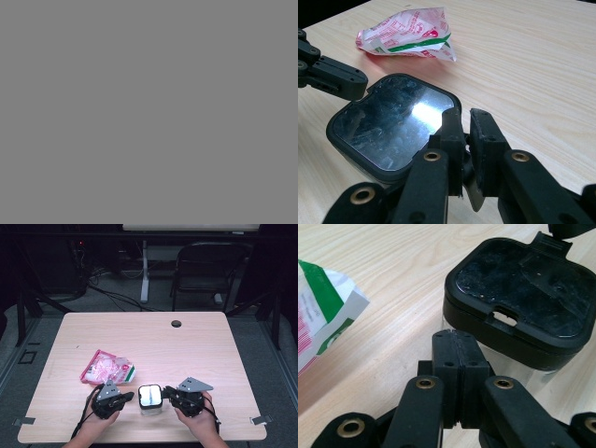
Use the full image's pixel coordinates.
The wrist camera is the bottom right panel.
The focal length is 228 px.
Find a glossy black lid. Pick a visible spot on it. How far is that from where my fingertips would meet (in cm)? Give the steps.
Where the fingertips would meet: pixel (456, 353), depth ≈ 11.2 cm
Glossy black lid: pixel (522, 287), depth ≈ 11.5 cm
Forward = object depth - fingertip depth = 11.5 - 11.2 = 0.3 cm
Right of the fingertips ≈ 3.4 cm
Down from the fingertips ≈ -3.4 cm
Total distance = √(forward² + right² + down²) = √(0.3² + 3.4² + (-3.4)²) = 4.8 cm
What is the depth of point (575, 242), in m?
0.328
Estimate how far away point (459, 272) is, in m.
0.119
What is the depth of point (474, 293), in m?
0.110
